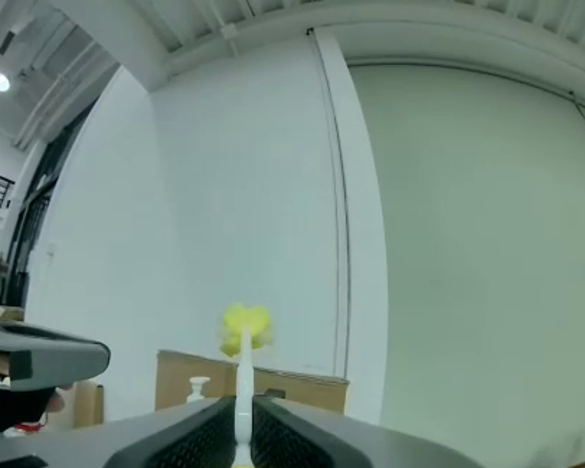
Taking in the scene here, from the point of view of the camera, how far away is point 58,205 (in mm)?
1234

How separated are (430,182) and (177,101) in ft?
4.690

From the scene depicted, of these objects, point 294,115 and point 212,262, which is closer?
point 212,262

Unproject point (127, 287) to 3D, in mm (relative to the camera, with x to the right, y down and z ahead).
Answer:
(-687, 195, 725)

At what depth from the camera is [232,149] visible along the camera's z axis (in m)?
0.892

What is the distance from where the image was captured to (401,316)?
26.82 inches

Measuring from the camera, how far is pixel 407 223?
2.681 feet

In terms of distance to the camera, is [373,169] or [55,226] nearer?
[373,169]

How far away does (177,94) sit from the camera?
1.256 m

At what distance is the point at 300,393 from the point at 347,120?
2.916 ft

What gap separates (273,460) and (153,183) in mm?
1152

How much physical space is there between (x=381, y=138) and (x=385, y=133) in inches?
1.80

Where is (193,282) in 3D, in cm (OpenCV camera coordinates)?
(-33.3, 15.8, 67.1)

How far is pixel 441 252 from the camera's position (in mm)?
750

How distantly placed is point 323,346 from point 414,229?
560 mm

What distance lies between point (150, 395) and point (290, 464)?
0.824 meters

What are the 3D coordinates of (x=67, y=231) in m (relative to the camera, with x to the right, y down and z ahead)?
(-1.527, -0.122, 1.039)

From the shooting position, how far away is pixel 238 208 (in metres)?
0.759

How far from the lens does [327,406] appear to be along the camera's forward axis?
0.421m

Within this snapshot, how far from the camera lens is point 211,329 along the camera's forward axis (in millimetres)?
591

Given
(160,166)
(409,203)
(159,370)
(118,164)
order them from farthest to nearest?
(118,164), (160,166), (409,203), (159,370)

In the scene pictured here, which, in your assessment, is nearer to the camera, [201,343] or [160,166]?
[201,343]

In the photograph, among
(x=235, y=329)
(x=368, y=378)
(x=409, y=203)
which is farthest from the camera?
(x=409, y=203)
